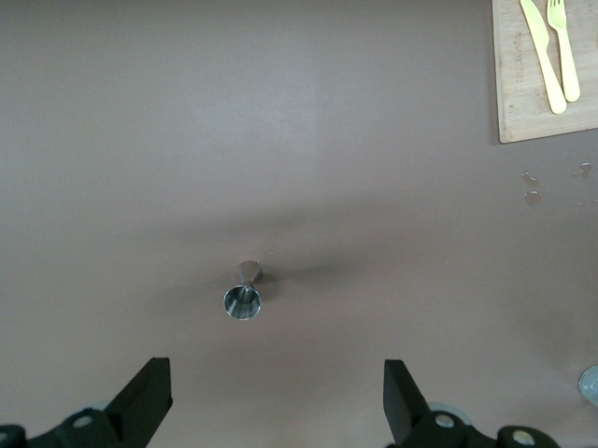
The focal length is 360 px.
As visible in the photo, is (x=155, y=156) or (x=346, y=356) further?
(x=346, y=356)

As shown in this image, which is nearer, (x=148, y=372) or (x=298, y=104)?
(x=148, y=372)

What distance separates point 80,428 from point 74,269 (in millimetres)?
536

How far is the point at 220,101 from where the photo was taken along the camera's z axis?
0.51m

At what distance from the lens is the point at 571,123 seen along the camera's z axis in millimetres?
537

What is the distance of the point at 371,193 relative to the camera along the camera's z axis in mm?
558

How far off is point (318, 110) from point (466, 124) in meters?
0.23

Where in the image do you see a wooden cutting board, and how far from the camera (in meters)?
(523, 104), 0.525 meters

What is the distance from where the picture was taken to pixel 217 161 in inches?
20.94

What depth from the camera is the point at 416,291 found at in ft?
1.96

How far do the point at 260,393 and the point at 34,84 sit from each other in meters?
0.58

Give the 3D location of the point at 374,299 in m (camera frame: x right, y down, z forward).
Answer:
(0.119, 0.117, 0.596)

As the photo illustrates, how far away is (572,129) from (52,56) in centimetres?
75.5

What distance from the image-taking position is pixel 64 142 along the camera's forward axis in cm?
51.1

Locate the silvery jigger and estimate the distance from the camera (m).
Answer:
[244, 297], 0.481 m

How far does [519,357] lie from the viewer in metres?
0.64

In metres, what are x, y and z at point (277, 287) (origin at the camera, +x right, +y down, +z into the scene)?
(-0.038, 0.096, 0.581)

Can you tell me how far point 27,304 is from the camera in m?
0.56

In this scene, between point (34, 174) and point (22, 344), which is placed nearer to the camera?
point (34, 174)
